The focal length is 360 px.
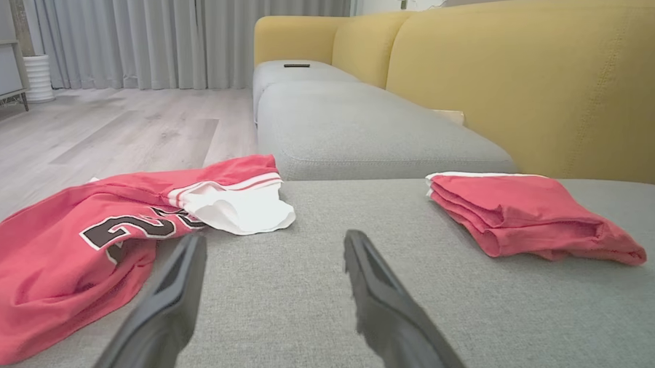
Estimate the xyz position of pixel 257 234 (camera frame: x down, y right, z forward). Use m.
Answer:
(0.054, -0.074, 0.372)

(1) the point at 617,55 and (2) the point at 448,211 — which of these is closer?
(2) the point at 448,211

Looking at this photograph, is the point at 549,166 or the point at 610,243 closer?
the point at 610,243

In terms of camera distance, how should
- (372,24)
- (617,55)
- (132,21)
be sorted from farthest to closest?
(132,21) → (372,24) → (617,55)

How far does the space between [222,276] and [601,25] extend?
2.827ft

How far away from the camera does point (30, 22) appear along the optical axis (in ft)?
9.73

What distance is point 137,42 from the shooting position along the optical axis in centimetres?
340.9

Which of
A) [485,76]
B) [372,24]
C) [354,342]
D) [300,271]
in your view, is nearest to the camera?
[354,342]

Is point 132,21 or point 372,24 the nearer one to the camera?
point 372,24

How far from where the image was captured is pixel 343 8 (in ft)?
12.26

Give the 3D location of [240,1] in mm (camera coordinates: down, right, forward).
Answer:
(-1791, -852, 3506)

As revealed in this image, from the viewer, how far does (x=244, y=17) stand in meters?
3.57

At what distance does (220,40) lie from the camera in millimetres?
3595

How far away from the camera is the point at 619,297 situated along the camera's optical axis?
13.09 inches

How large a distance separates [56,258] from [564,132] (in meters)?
0.92

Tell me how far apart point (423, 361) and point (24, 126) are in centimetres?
288.9

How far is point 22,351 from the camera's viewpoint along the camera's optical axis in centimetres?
20.6

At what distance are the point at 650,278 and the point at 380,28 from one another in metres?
1.77

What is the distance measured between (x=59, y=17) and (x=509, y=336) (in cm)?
435.3

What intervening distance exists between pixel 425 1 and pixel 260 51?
133.7cm

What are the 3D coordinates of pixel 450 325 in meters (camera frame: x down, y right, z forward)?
(0.110, 0.095, 0.282)

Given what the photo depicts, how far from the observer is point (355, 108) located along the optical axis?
1.12 meters

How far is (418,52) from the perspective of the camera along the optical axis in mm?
1503
